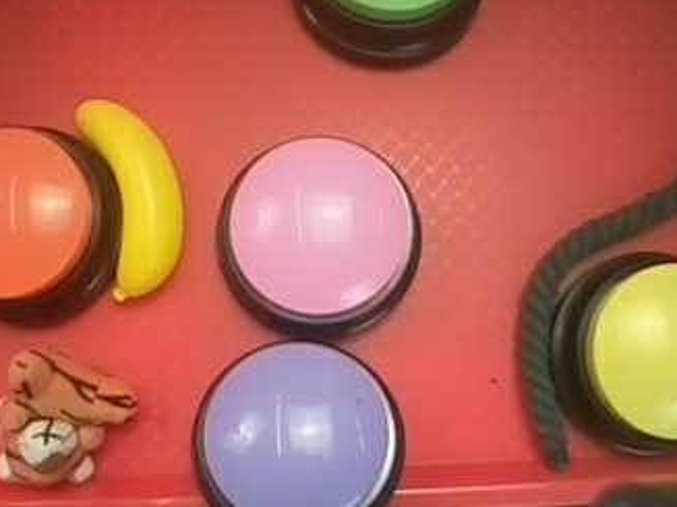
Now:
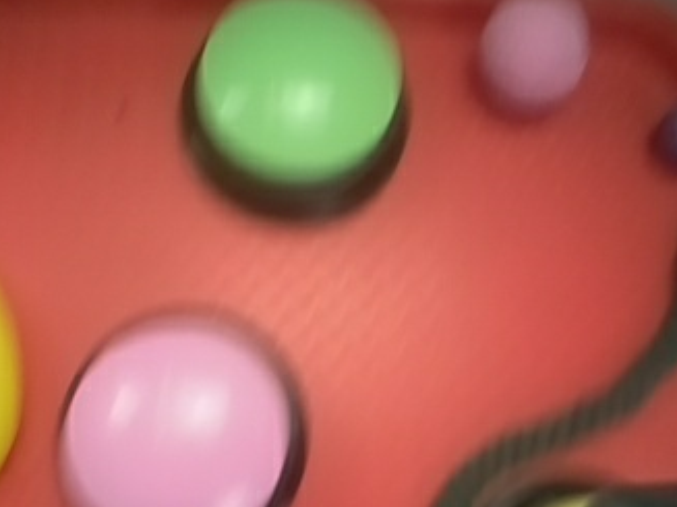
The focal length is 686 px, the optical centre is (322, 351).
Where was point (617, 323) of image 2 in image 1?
[675, 133]
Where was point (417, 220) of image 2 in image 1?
[496, 56]
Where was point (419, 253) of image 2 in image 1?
[500, 84]
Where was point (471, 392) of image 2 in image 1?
[551, 196]
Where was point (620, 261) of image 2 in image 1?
[674, 81]
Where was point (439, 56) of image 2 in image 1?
out of view
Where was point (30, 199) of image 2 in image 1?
[172, 63]
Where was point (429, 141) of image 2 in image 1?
out of view
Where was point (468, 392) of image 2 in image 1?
[549, 196]
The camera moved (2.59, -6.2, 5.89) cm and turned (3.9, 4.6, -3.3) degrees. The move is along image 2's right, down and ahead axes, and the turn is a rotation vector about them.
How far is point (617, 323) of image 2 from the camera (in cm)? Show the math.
Same point in image 1: (675, 133)
Lens distortion: too large to triangulate
Depth by eye ≈ 28.3 cm
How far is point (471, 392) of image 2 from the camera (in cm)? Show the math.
Same point in image 1: (551, 196)
Lens distortion: small
Without the rotation = (551, 196) rotated by (-3.9, -4.6, 3.3) degrees = (496, 259)
Parallax in y = 259 - 392 = -133 px
Pixels from centre = 259 - 351 = -92 px
Depth = (focal length × move down - pixels from centre × move ahead) / parallax = (686 × (-6.2) - (-92) × 5.89) / (-133) = (-4253.2 - (-541.88)) / (-133) = -3711.32 / (-133) = 27.9 cm
